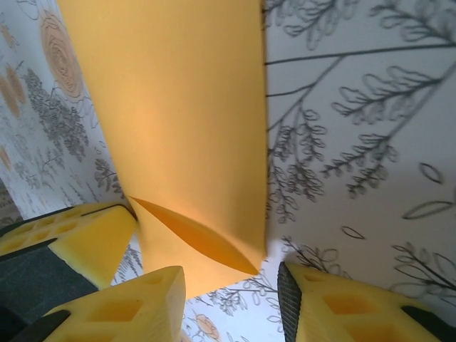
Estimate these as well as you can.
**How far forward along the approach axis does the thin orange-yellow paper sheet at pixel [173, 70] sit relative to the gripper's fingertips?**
2.2 cm.

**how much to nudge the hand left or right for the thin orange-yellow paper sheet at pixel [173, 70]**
1.9 cm left.

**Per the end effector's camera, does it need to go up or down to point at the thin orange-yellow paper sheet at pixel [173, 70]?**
Up.

